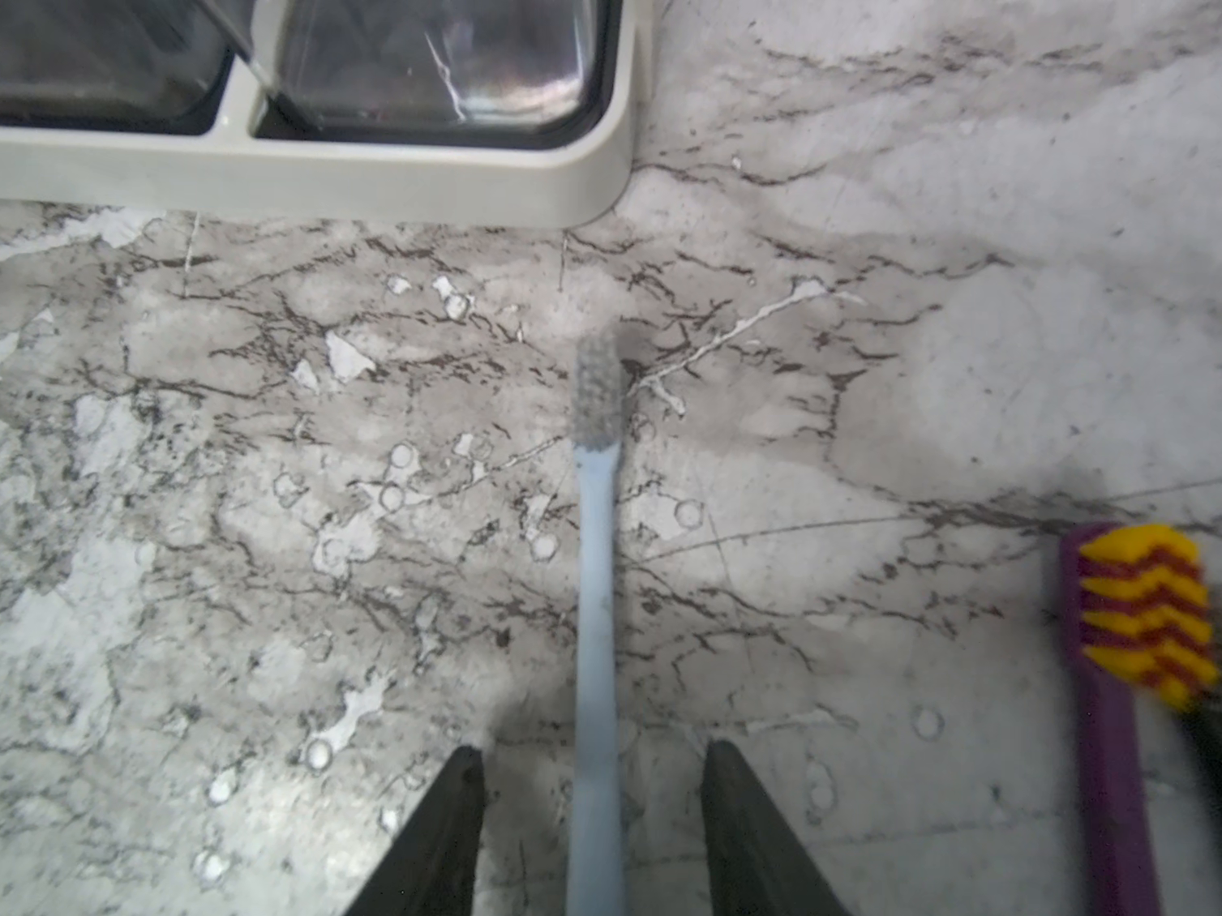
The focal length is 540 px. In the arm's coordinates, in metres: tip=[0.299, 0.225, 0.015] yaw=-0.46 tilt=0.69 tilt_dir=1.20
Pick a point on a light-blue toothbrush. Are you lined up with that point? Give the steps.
Light-blue toothbrush: pixel (598, 906)
Where the gripper would land if it went straight down: (595, 782)
Gap right in the picture ≈ 0.000 m
Gap up in the picture ≈ -0.019 m
Picture right, in the arm's axes = (cos(yaw), sin(yaw)) = (cos(-0.46), sin(-0.46)) = (0.896, -0.444)
Picture up, in the arm's axes = (-sin(yaw), cos(yaw)) = (0.444, 0.896)
Move = gap right × picture right + gap up × picture up = 0.000 × (0.896, -0.444) + (-0.019) × (0.444, 0.896) = (-0.008, -0.017) m
Goal = tip + move = (0.299, 0.225) + (-0.008, -0.017) = (0.291, 0.208) m
Length of the move = √((-0.008)² + (-0.017)²) = 0.019 m
Lined up (within 0.02 m)? 0.019 < 0.02, so yes
